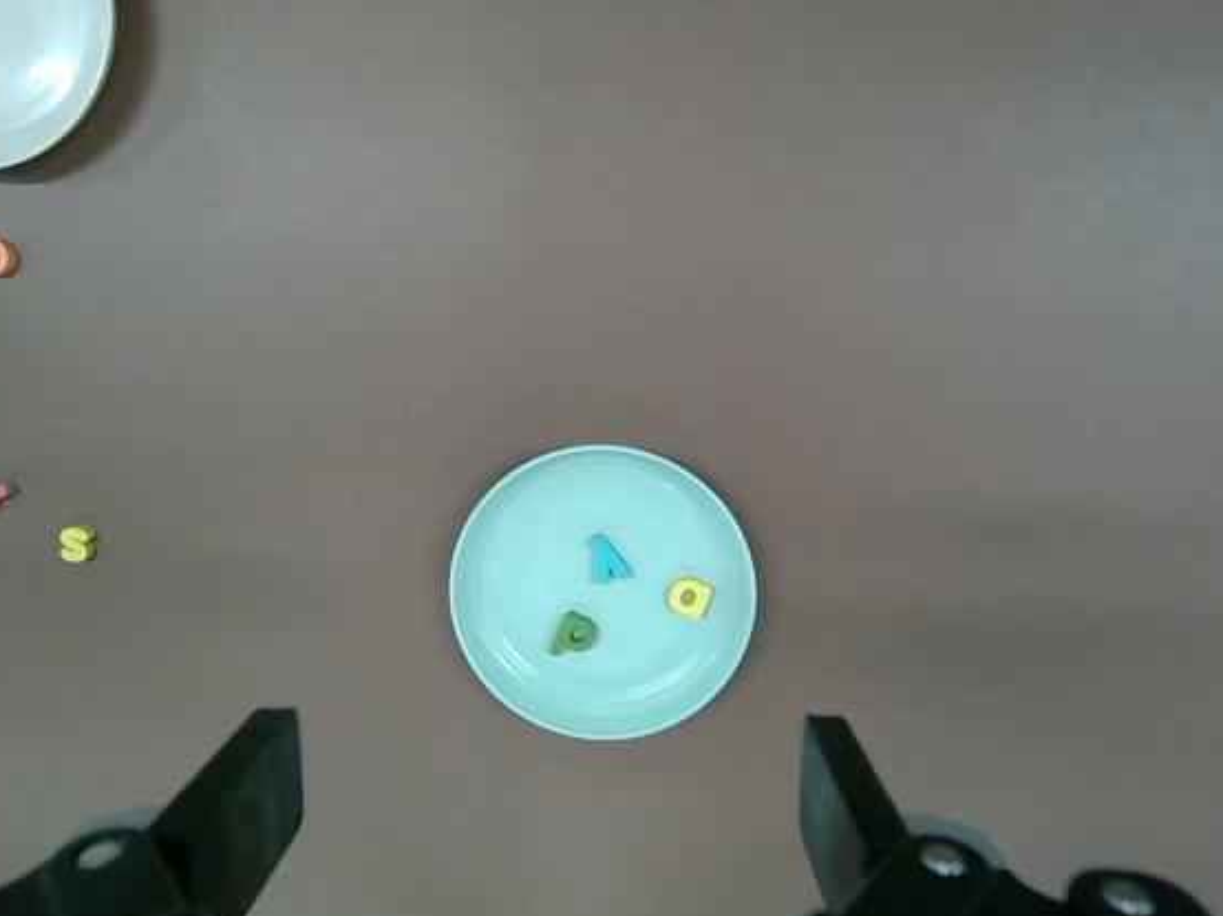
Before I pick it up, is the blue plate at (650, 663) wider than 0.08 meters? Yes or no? yes
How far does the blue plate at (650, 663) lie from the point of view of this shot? 0.577 meters
